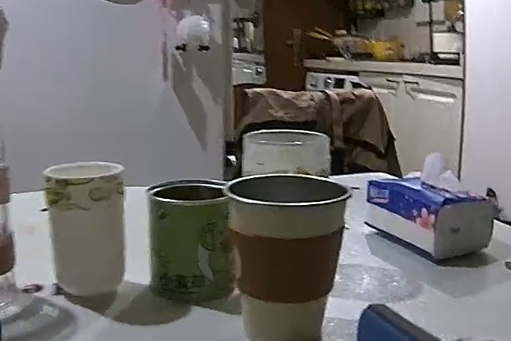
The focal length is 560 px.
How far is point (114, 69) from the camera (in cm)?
135.7
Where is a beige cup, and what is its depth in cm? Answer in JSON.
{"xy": [285, 220], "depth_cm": 32.5}
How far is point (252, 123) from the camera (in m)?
1.416
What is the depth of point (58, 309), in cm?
41.8
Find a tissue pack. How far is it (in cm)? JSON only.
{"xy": [447, 224], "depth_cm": 47.7}
